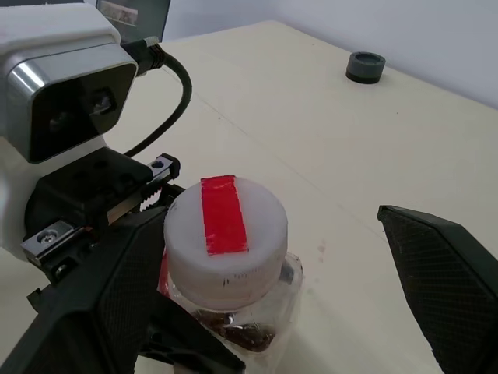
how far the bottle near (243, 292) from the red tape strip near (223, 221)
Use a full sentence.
In the real scene, the bottle near (243, 292) and the red tape strip near (223, 221) are separated by 23 mm, point to point.
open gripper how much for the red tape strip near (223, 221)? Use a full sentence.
The width across the red tape strip near (223, 221) works out to 12 mm.
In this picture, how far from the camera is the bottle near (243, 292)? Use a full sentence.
The range from the camera to the bottle near (243, 292) is 95 mm.
